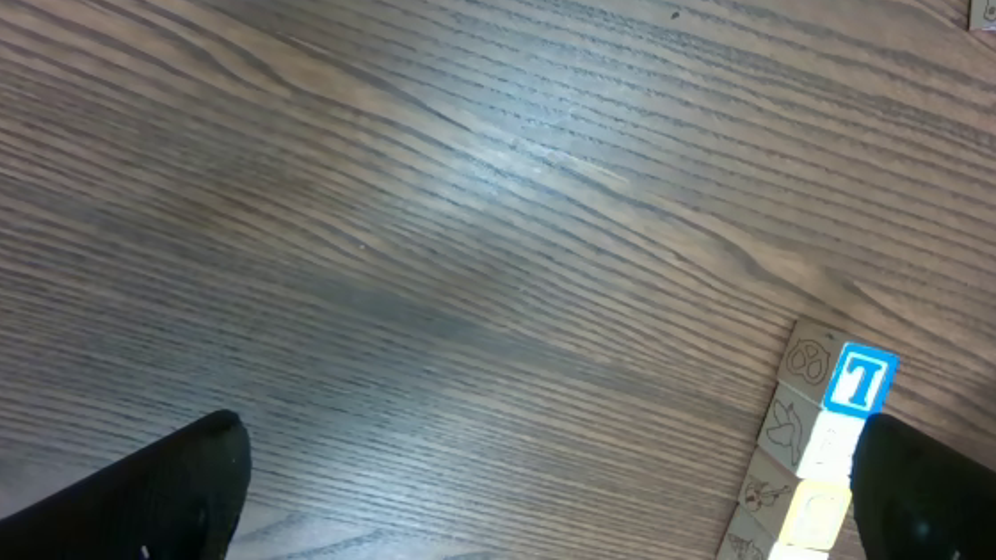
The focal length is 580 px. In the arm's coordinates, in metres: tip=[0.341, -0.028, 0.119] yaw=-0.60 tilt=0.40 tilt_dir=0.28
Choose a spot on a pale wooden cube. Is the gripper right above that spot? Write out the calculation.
Pale wooden cube: at (795, 505)
Spot straight below the gripper: (450, 281)
Error right in the image ≈ 0.138 m
Error up in the image ≈ -0.096 m
Image right, in the arm's axes = (cos(yaw), sin(yaw)) = (cos(-0.60), sin(-0.60)) = (0.825, -0.565)
Image up, in the arm's axes = (-sin(yaw), cos(yaw)) = (0.565, 0.825)
Move = error right × image right + error up × image up = 0.138 × (0.825, -0.565) + (-0.096) × (0.565, 0.825) = (0.060, -0.157) m
Target = tip + move = (0.341, -0.028) + (0.060, -0.157) = (0.401, -0.185) m
Distance to move = √(0.060² + (-0.157)²) = 0.168 m
Lined up (within 0.02 m)? 0.168 ≥ 0.02, so no
